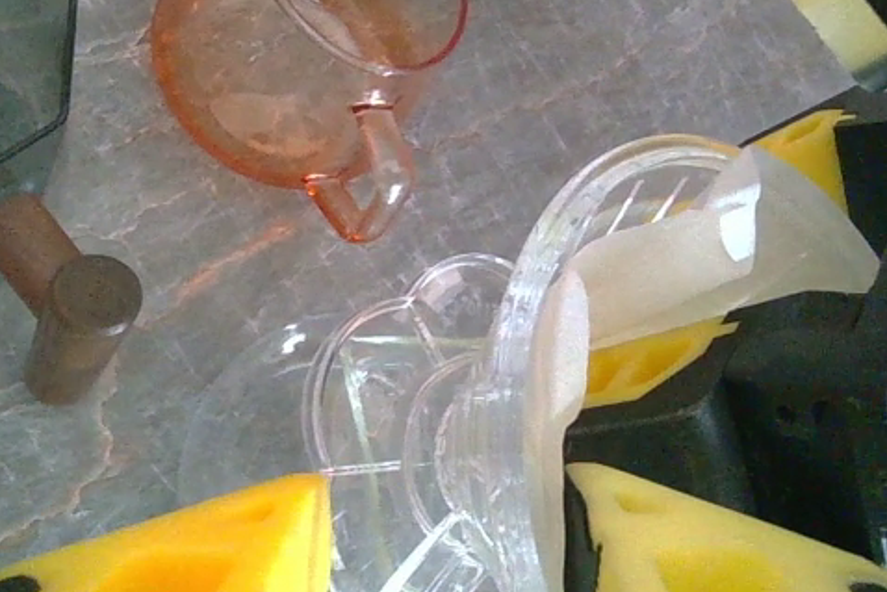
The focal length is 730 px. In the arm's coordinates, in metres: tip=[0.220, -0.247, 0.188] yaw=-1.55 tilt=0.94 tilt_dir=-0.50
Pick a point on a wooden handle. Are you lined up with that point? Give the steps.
Wooden handle: pixel (62, 299)
Spot straight below the gripper: (140, 493)
Error right in the picture ~ -0.040 m
Error up in the picture ~ 0.040 m
Picture right, in the arm's axes = (cos(yaw), sin(yaw)) = (cos(-1.55), sin(-1.55)) = (0.021, -1.000)
Picture up, in the arm's axes = (-sin(yaw), cos(yaw)) = (1.000, 0.021)
Move = error right * picture right + error up * picture up = -0.040 * (0.021, -1.000) + 0.040 * (1.000, 0.021) = (0.039, 0.041) m
Goal = tip + move = (0.220, -0.247) + (0.039, 0.041) = (0.259, -0.206) m
Distance to move = sqrt(0.039**2 + 0.041**2) = 0.057 m
Lined up (within 0.02 m)? 0.057 >= 0.02, so no
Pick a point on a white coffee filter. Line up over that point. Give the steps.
White coffee filter: pixel (720, 244)
Spot straight below the gripper: (140, 493)
Error right in the picture ~ 0.052 m
Error up in the picture ~ 0.042 m
Picture right, in the arm's axes = (cos(yaw), sin(yaw)) = (cos(-1.55), sin(-1.55)) = (0.021, -1.000)
Picture up, in the arm's axes = (-sin(yaw), cos(yaw)) = (1.000, 0.021)
Move = error right * picture right + error up * picture up = 0.052 * (0.021, -1.000) + 0.042 * (1.000, 0.021) = (0.043, -0.051) m
Goal = tip + move = (0.220, -0.247) + (0.043, -0.051) = (0.263, -0.298) m
Distance to move = sqrt(0.043**2 + (-0.051)**2) = 0.067 m
Already lined up (within 0.02 m)? 0.067 >= 0.02, so no
